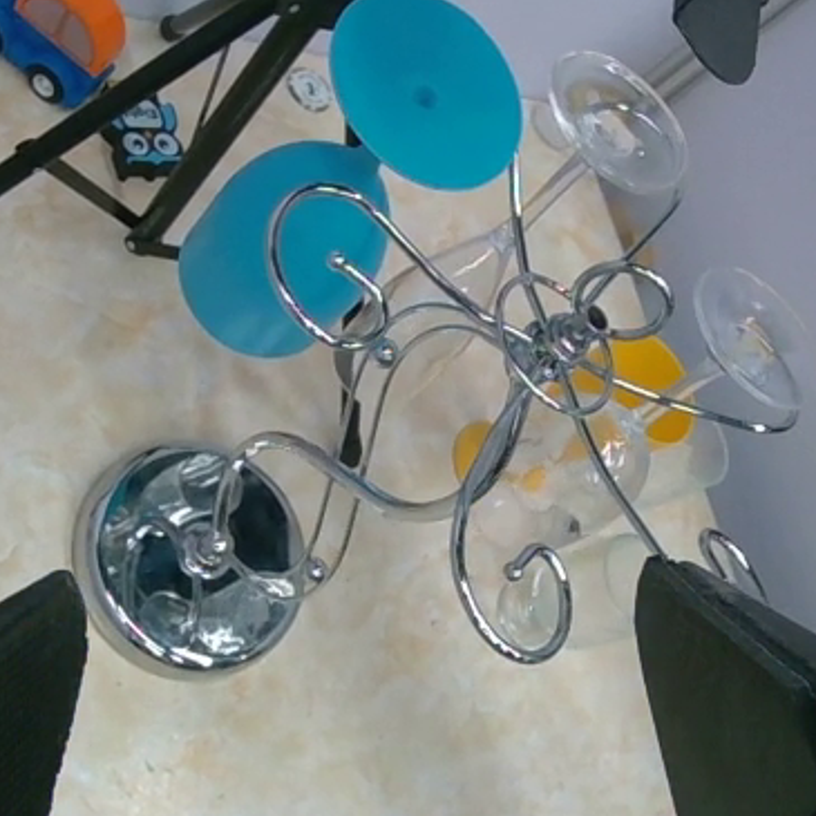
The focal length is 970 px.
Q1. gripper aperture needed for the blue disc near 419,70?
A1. Approximately 7.4 cm.

